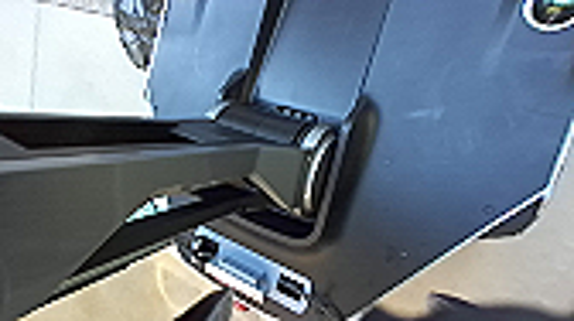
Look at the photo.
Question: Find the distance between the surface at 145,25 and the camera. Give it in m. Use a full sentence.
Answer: Looking through the camera, the surface at 145,25 is about 0.789 m away.

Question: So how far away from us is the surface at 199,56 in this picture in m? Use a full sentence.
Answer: The surface at 199,56 has a depth from the camera of 0.557 m.

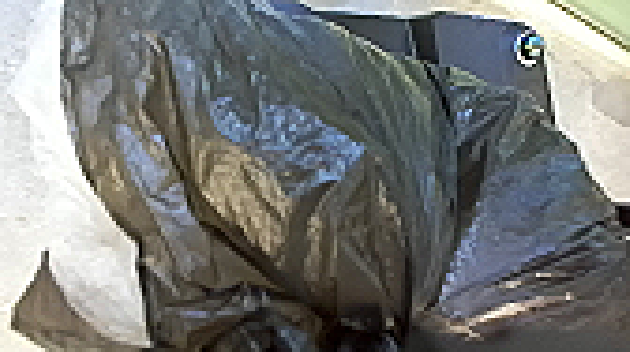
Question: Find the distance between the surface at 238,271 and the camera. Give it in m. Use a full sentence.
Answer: Looking through the camera, the surface at 238,271 is about 0.129 m away.

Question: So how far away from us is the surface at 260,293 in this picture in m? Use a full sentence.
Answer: The surface at 260,293 has a depth from the camera of 0.130 m.

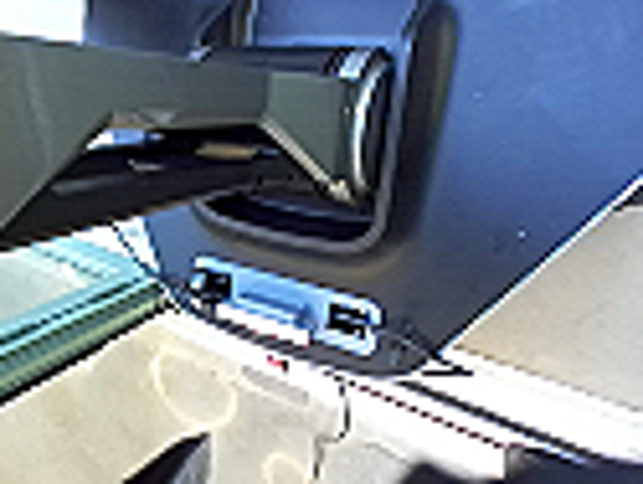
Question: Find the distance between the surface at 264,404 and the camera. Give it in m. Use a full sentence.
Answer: Looking through the camera, the surface at 264,404 is about 1.039 m away.

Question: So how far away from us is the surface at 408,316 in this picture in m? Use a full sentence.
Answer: The surface at 408,316 has a depth from the camera of 0.432 m.

